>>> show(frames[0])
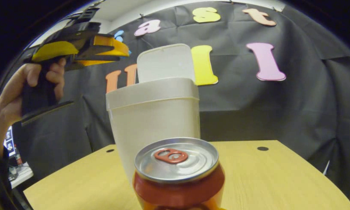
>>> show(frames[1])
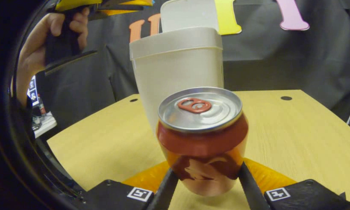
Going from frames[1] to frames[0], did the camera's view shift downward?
no

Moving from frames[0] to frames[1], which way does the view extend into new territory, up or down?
down

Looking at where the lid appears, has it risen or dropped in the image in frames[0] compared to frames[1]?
dropped

